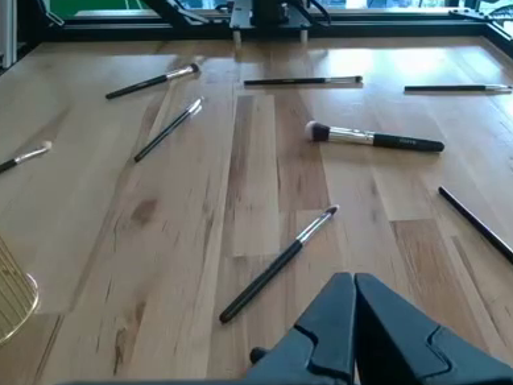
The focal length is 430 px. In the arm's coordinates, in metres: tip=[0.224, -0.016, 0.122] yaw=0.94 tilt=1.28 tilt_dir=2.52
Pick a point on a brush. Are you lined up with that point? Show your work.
Brush: at (278, 263)
Going straight down, the gripper lands: below the image
Error right in the image ~ -0.041 m
Error up in the image ~ 0.144 m
Image right, in the arm's axes = (cos(yaw), sin(yaw)) = (cos(0.94), sin(0.94)) = (0.590, 0.808)
Image up, in the arm's axes = (-sin(yaw), cos(yaw)) = (-0.808, 0.590)
Move = error right * image right + error up * image up = -0.041 * (0.590, 0.808) + 0.144 * (-0.808, 0.590) = (-0.141, 0.052) m
Goal = tip + move = (0.224, -0.016) + (-0.141, 0.052) = (0.083, 0.036) m
Distance to move = sqrt((-0.141)**2 + 0.052**2) = 0.150 m
Lined up (within 0.02 m)? 0.150 >= 0.02, so no
